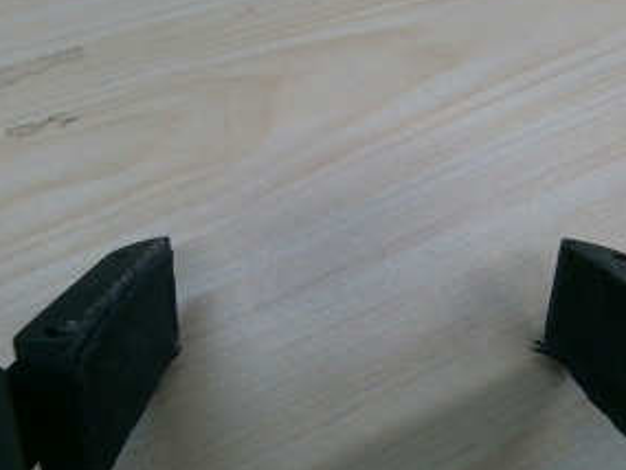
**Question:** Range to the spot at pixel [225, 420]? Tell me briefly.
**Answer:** Close to 10.3 cm.

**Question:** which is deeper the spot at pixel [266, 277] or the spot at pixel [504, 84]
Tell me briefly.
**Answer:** I'd go with the spot at pixel [504, 84].

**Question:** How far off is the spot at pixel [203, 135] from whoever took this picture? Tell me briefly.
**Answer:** Around 13.7 cm.

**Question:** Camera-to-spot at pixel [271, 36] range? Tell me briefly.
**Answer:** About 15.5 cm from the camera.

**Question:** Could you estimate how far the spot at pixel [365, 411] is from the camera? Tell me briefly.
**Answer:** 10.3 cm from the camera.

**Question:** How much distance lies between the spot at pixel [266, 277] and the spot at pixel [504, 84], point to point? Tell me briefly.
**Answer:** They're about 9.3 cm apart.

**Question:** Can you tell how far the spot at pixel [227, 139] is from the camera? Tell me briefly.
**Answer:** About 13.6 cm from the camera.

